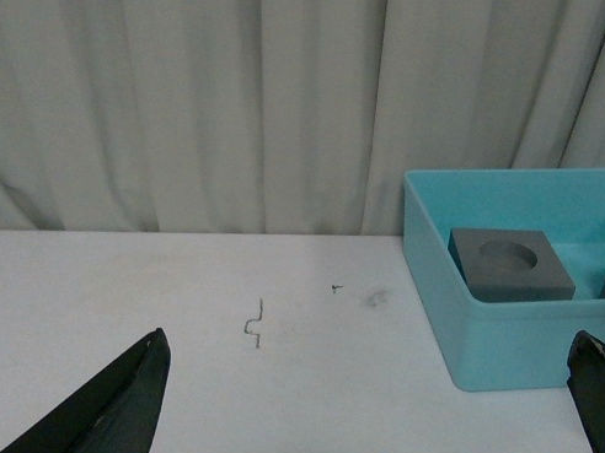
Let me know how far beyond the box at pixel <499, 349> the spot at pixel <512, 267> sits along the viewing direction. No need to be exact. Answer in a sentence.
The difference in camera distance, the spot at pixel <512, 267> minus the box at pixel <499, 349>, is 6 centimetres.
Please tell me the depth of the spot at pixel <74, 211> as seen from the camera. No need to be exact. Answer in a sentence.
From where the picture was taken, the spot at pixel <74, 211> is about 60 centimetres away.
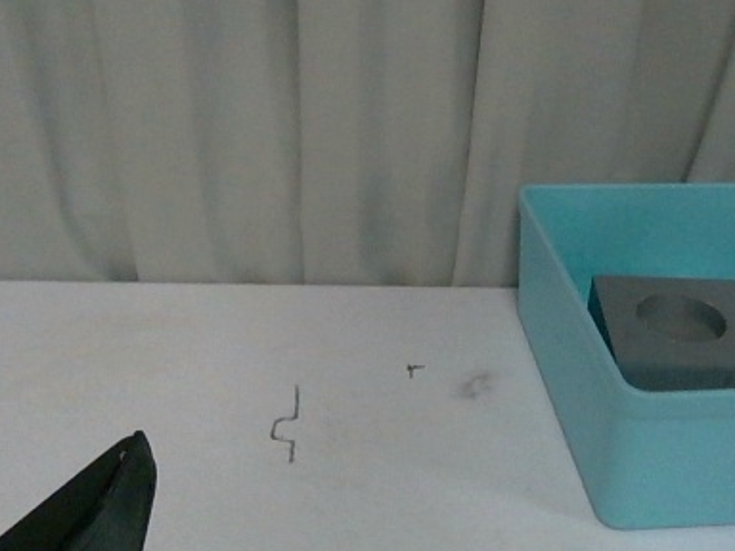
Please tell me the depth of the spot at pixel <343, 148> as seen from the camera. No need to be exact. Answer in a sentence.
From where the picture was taken, the spot at pixel <343, 148> is about 54 centimetres away.
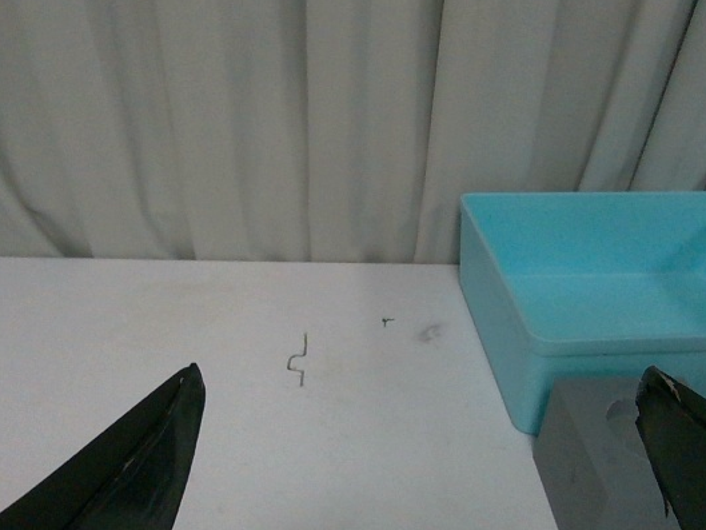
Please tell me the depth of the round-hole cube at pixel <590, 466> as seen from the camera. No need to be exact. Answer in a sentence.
From where the picture was taken, the round-hole cube at pixel <590, 466> is about 29 centimetres away.
